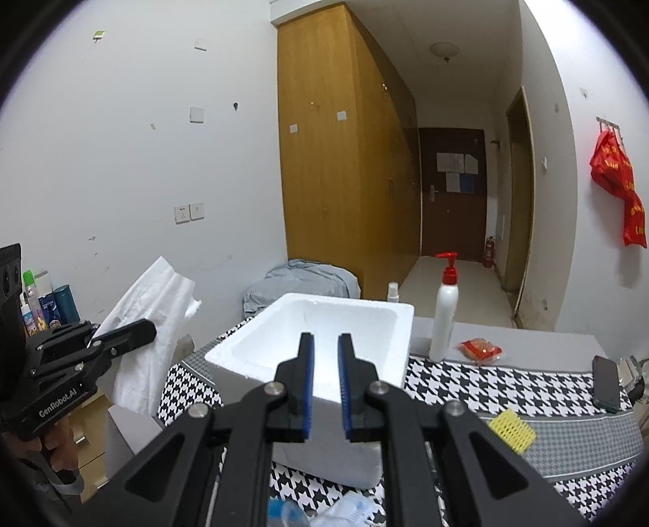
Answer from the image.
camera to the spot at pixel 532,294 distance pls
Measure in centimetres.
140 cm.
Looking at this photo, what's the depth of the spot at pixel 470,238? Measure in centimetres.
333 cm.
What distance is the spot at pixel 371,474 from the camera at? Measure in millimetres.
182 mm.
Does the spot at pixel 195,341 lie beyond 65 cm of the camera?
Yes.
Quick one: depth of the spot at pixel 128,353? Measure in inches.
5 in.
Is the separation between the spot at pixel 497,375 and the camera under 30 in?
Yes.
